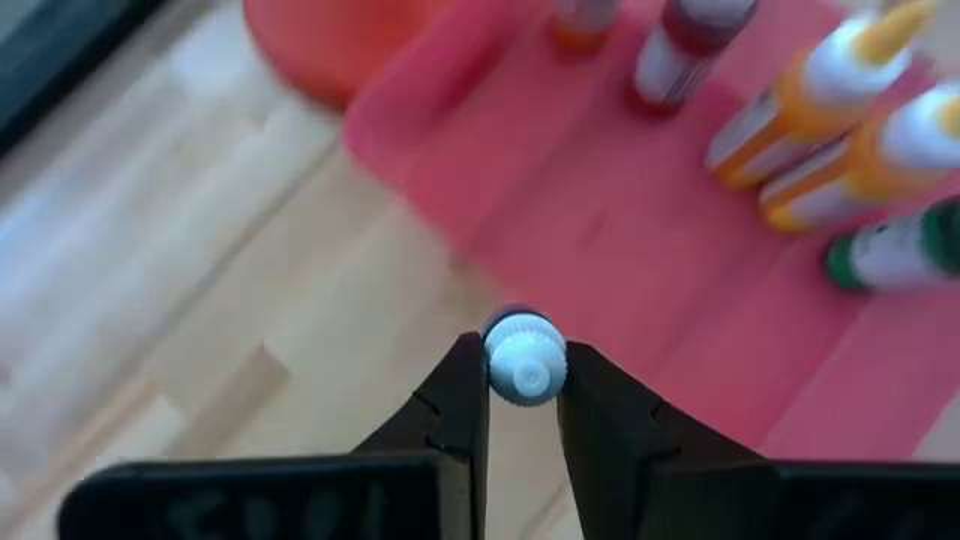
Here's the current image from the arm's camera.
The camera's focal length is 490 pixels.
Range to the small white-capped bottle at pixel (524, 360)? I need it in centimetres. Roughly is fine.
9 centimetres
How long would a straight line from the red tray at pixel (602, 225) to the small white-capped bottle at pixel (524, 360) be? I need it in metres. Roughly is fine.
0.19 metres
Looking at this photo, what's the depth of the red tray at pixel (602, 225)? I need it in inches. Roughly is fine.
11 inches
